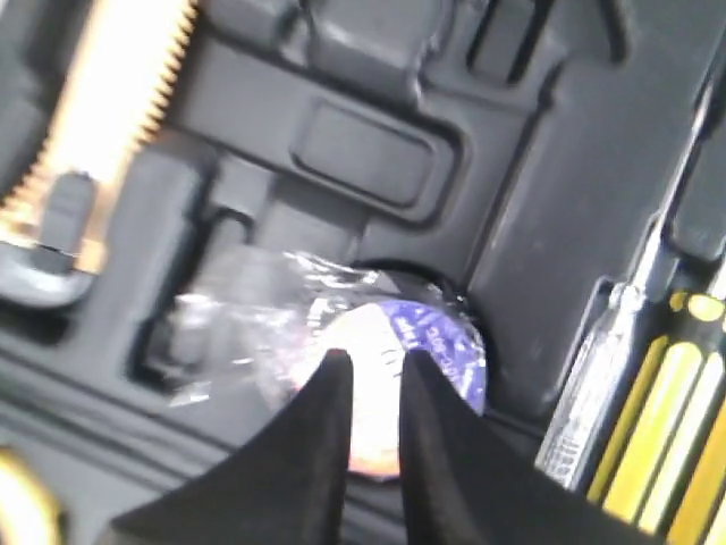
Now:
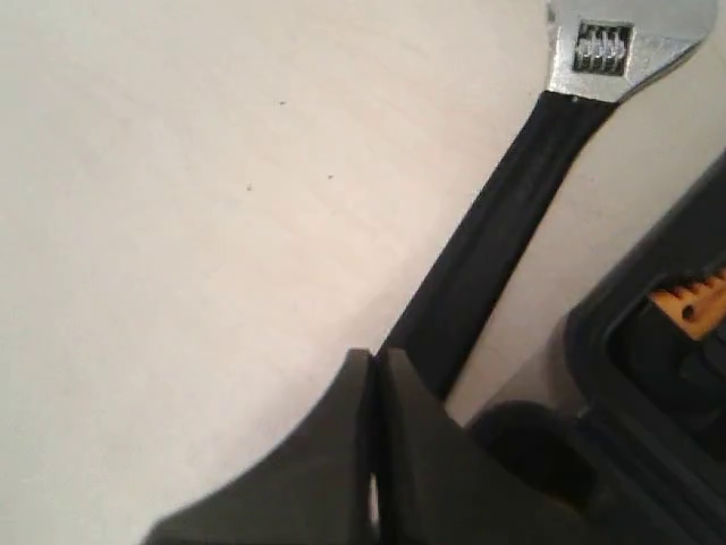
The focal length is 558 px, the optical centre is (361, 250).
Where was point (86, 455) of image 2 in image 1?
out of view
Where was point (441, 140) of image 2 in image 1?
out of view
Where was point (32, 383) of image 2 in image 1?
out of view
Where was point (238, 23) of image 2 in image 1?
out of view
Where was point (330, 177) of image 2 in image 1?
out of view
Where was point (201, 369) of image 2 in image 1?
out of view
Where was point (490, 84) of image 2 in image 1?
out of view
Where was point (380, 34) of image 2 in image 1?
out of view
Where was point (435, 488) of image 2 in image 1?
on the gripper
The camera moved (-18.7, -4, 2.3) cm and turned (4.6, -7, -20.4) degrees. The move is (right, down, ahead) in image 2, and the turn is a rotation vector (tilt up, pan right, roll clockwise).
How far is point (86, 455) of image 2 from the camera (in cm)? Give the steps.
Match in image 1: out of view, so can't triangulate
Depth by eye ≈ 18.1 cm
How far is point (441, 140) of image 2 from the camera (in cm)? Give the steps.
Match in image 1: out of view, so can't triangulate
Depth by eye ≈ 18.4 cm
